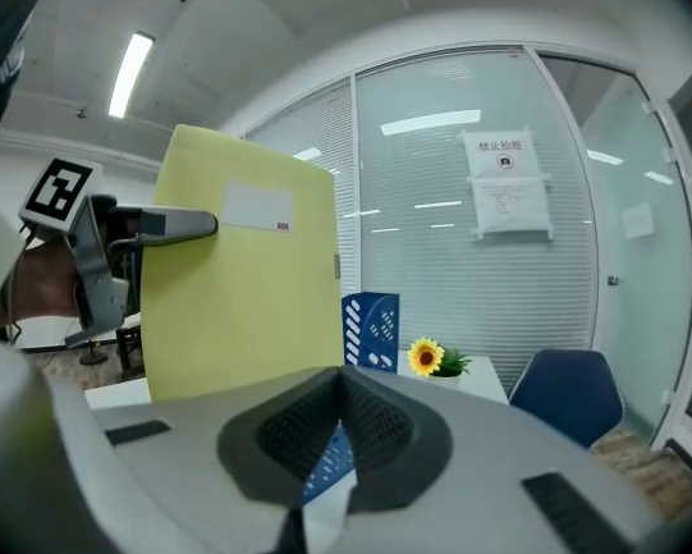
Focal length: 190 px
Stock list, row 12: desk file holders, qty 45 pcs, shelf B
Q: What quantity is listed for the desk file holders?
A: The listed quantity is 45 pcs.
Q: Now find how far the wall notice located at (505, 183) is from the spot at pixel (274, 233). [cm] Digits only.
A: 90.1
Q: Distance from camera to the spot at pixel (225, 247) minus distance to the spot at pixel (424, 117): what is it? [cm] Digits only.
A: -57.1
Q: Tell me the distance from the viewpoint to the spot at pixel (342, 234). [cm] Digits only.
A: 97.4
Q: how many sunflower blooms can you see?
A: One
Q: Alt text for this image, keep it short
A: Gripper holding a yellow folder in an office
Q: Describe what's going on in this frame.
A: A hand-held gripper on the left is pinching a yellow folder, with another gripper's dark jaws in the foreground. Behind are a blue file holder and a potted sunflower on a white table, plus a dark blue chair. The background is a glass office partition with blinds and a glass door.
